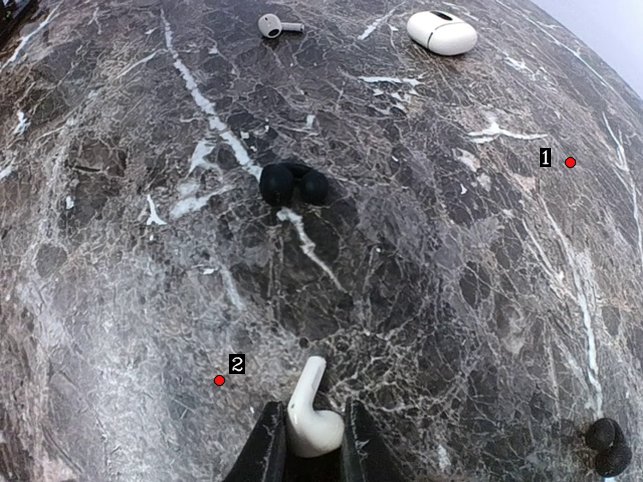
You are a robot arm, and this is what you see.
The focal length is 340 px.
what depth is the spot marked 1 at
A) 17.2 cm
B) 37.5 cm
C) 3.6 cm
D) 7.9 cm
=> A
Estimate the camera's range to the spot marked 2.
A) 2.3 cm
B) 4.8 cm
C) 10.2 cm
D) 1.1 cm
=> C
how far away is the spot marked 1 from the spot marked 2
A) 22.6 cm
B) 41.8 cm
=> A
